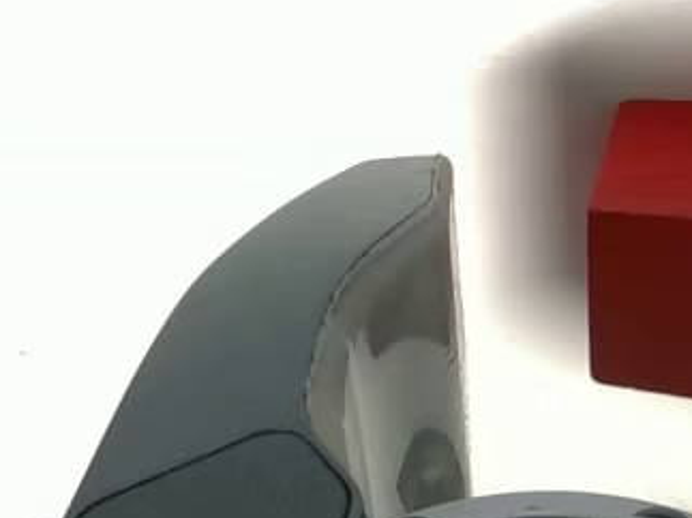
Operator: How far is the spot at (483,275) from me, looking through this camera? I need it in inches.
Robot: approx. 8.0 inches
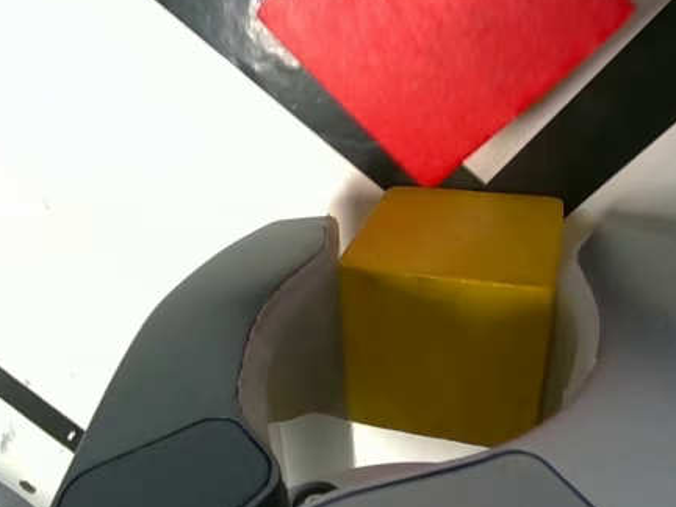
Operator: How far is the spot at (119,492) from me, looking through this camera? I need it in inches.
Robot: approx. 2.7 inches
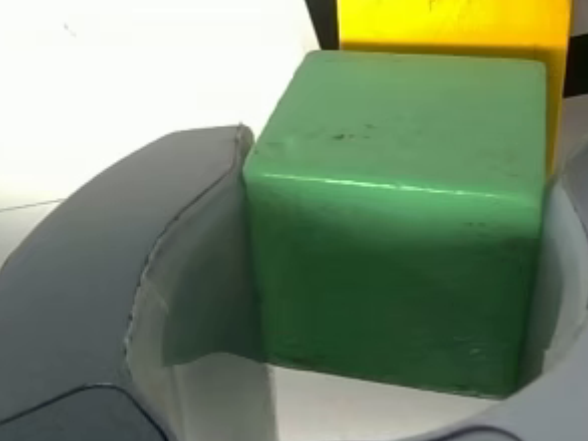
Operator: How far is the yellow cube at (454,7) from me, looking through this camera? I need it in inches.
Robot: approx. 5.3 inches
